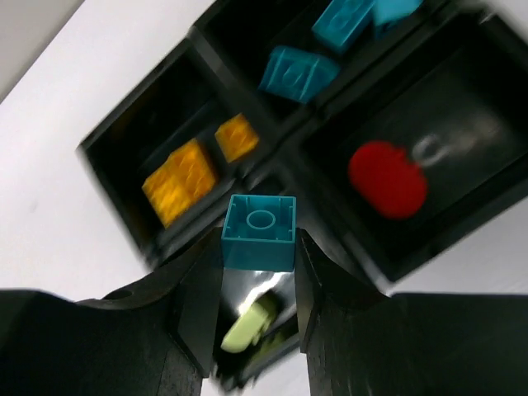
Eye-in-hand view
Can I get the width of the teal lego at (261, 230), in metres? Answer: 0.030 m
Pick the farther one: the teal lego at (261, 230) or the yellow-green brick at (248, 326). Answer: the yellow-green brick
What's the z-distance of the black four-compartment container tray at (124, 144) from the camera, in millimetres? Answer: 301 mm
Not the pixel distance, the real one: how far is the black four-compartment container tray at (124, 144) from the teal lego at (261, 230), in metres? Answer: 0.221 m
